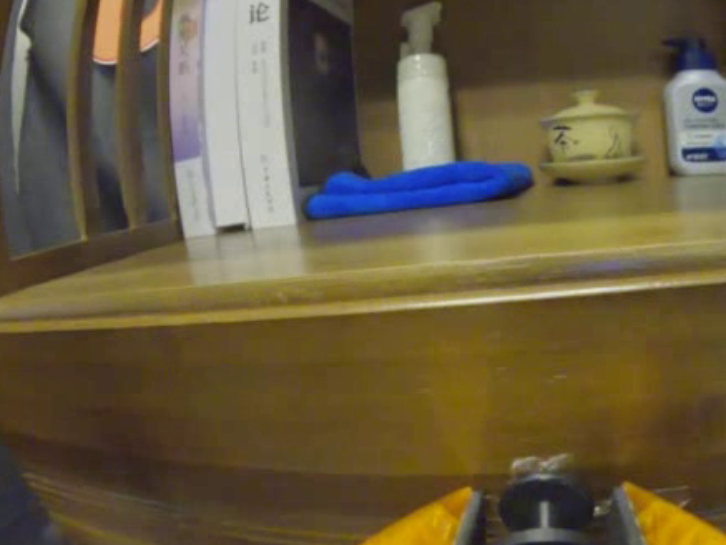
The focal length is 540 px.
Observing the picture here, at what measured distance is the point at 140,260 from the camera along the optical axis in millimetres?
294

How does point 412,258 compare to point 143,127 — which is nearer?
point 412,258

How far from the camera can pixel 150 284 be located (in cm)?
18.3

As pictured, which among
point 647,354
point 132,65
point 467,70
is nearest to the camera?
point 647,354

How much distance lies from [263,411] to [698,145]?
400 mm

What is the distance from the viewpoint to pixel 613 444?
11.8 cm

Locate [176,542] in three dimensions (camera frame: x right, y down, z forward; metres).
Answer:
(-0.090, 0.121, 0.185)

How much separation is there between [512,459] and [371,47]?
17.78 inches

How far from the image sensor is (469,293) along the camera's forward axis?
0.126 meters

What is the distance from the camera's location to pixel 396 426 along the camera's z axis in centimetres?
13.6

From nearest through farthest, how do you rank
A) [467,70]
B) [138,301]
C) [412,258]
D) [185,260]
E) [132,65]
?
[412,258] → [138,301] → [185,260] → [132,65] → [467,70]

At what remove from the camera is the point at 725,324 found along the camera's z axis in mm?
102

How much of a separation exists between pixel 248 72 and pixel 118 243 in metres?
0.155

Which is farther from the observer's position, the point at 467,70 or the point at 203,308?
the point at 467,70

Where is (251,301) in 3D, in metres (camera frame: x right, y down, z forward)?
(-0.032, 0.009, 0.149)

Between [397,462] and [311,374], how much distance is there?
36mm

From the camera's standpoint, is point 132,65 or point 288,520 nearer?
point 288,520

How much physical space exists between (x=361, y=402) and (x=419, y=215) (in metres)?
0.169

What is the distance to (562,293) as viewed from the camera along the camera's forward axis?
115 mm

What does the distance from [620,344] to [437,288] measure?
0.047 metres

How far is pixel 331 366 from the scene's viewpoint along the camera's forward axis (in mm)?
138

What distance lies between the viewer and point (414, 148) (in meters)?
0.429

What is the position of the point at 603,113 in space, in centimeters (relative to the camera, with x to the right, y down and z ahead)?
(16.8, -13.6, 34.7)
